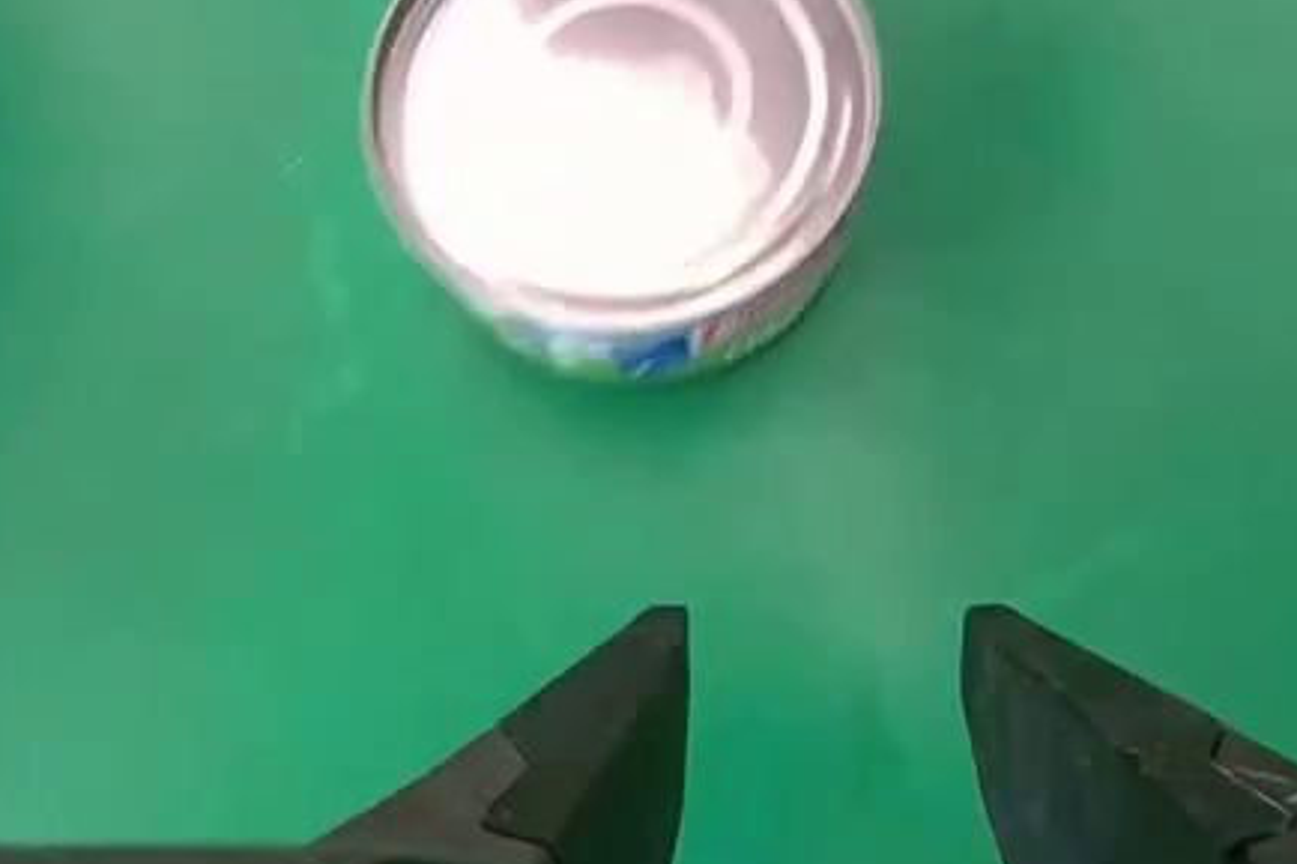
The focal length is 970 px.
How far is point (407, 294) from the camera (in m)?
0.19
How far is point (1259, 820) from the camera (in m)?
0.06
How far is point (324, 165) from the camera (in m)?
0.19
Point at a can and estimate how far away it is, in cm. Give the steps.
Location: (620, 144)
Edges: (369, 155), (871, 155)
Size in the image = 871 - 369 = 502 px
Physical size ≈ 7.8 cm
Distance from the camera = focal length · physical size / size in the image = 970 · 7.8 / 502 = 15.1 cm
